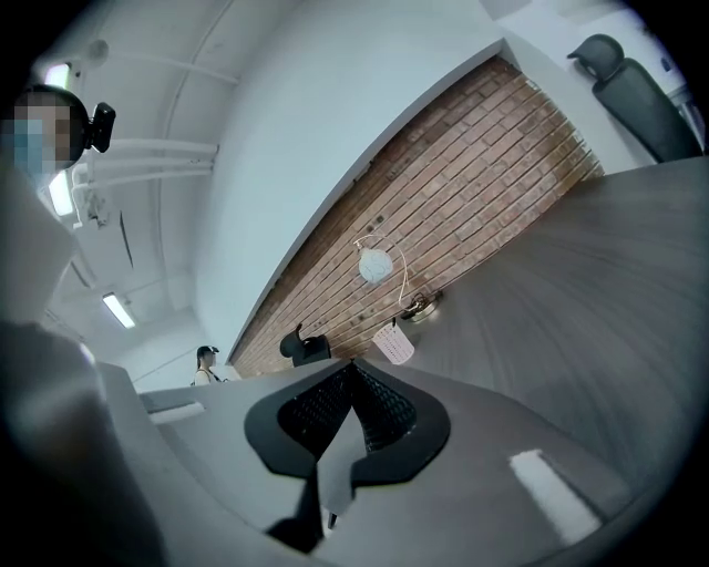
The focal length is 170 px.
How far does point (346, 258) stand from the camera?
0.926m

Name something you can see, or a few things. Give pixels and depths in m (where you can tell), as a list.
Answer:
- distant person (207, 364)
- pen holder (393, 344): 0.455 m

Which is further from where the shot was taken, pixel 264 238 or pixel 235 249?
pixel 235 249

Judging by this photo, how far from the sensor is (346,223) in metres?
0.865

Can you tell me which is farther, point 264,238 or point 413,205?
point 264,238

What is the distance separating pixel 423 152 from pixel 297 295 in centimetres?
116.3

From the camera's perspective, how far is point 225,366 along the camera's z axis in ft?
9.290

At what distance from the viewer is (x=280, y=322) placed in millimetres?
1425

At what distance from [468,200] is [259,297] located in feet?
4.885

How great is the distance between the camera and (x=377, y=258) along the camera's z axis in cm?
60.5

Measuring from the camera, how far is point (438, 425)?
43 mm

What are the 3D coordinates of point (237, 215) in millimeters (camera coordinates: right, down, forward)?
(-908, -483, 1085)

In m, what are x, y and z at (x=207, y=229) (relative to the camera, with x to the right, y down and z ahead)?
(-1.602, -0.525, 1.422)

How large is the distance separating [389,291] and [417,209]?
16.75 inches

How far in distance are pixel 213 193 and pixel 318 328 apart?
1609 mm

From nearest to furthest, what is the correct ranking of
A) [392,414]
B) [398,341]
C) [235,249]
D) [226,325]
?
[392,414] < [398,341] < [235,249] < [226,325]

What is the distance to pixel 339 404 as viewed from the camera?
9.0cm

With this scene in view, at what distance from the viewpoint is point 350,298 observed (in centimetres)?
99.0
